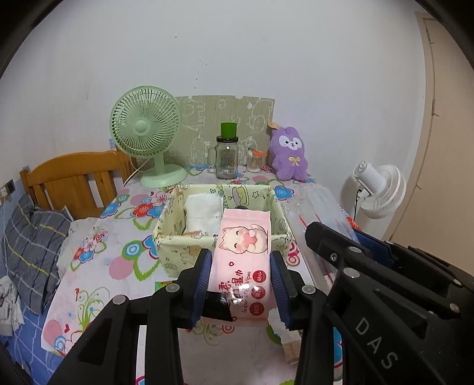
If your gaze crosses the photo side to side and lands on the mint-green desk fan at (145, 118) later than the purple plush rabbit at (287, 146), which edge is it heading toward, left or right? left
Suppose this photo were printed on window glass so it reads correctly from indoors. Seen from indoors, is the mint-green desk fan at (145, 118) to the left or right of the purple plush rabbit at (287, 146)? left
If the cartoon cat at (239, 240) and the purple plush rabbit at (287, 146) swapped places, would the cartoon cat at (239, 240) end up closer to the camera than it is now? no
By the rule that equal-sized things look smaller with distance, which of two equal-sized objects at these positions would seem largest, the purple plush rabbit at (287, 146) or the mint-green desk fan at (145, 118)? the mint-green desk fan
